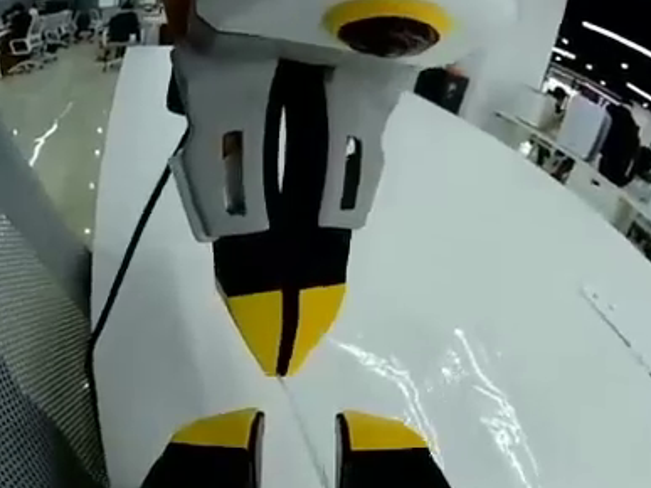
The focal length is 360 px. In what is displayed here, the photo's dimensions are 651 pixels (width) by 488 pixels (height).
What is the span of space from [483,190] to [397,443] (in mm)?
654

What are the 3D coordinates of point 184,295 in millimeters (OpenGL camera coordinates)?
(-108, -40, -256)

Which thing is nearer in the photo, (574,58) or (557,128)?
(557,128)

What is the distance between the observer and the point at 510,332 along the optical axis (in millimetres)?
324

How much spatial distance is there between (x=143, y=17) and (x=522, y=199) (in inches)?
193.05

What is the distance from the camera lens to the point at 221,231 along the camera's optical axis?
0.122 meters

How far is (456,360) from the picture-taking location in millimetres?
276

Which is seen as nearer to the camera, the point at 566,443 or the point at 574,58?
the point at 566,443

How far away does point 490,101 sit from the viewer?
2371 millimetres

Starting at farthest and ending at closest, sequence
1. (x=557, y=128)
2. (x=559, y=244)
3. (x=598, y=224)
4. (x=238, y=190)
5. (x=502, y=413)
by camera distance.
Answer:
1. (x=557, y=128)
2. (x=598, y=224)
3. (x=559, y=244)
4. (x=502, y=413)
5. (x=238, y=190)

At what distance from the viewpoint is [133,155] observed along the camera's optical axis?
41.1cm

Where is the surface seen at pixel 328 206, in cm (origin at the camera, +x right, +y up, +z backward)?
(0.1, 1.4, -13.6)

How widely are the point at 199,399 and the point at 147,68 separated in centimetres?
99.0

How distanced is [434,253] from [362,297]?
139 millimetres

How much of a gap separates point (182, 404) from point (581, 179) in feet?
8.021

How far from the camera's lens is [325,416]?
208mm

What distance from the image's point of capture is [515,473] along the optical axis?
0.637ft

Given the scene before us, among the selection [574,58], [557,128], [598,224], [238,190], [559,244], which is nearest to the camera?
[238,190]

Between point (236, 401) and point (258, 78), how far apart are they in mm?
182

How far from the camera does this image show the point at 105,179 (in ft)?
1.153

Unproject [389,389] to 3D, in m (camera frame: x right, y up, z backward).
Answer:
(0.047, -0.104, -0.238)

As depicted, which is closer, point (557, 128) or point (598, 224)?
point (598, 224)

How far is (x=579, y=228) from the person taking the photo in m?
0.690
